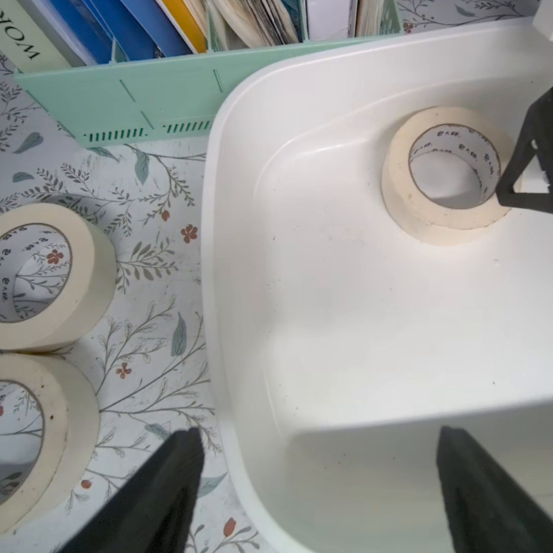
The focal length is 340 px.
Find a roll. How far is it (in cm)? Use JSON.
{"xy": [34, 278], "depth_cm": 31.5}
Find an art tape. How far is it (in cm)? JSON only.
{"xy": [455, 131], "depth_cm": 31.7}
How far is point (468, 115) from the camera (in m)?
0.313
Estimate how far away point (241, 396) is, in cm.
21.2
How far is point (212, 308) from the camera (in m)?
0.210
